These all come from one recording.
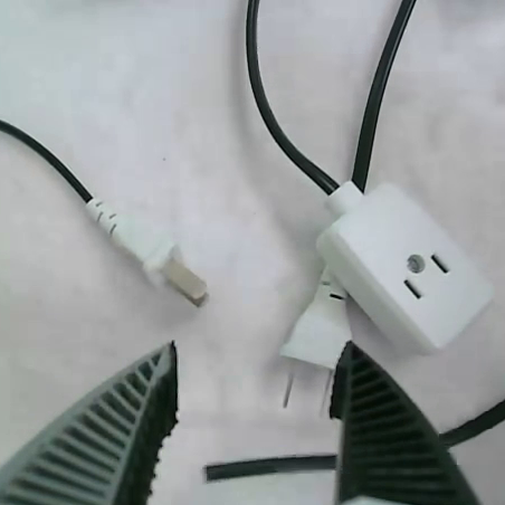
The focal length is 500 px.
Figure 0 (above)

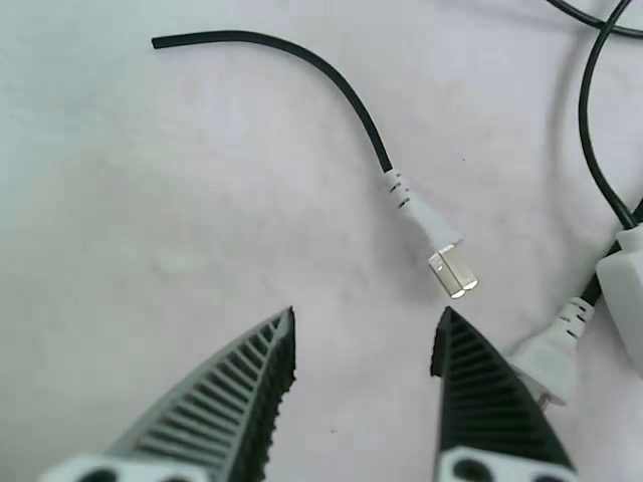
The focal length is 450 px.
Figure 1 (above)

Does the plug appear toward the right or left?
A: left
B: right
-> B
